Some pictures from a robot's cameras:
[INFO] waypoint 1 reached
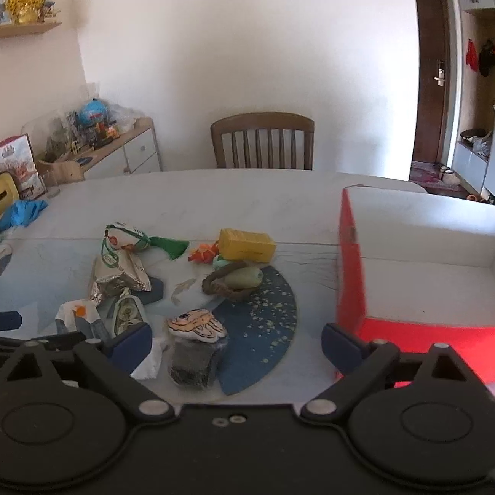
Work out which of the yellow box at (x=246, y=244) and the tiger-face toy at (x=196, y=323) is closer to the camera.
Looks like the tiger-face toy.
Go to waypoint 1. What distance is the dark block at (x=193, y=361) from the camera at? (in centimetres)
25.4 cm from the camera.
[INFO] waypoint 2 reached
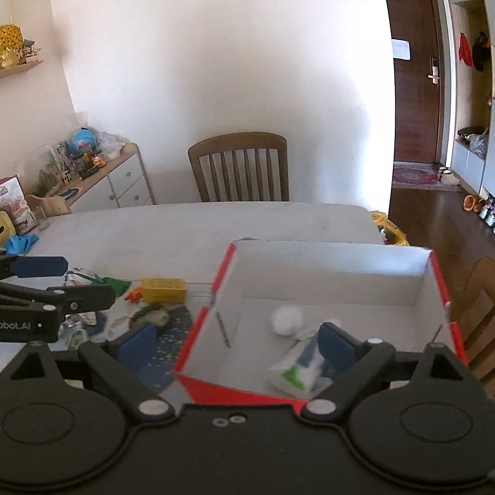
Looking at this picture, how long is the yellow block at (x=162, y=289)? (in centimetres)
I'd guess 7.6 cm.
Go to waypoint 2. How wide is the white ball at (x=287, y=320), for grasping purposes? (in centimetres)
Around 4.4 cm, I'd say.
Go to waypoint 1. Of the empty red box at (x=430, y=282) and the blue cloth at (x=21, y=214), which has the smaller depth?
The empty red box is nearer.
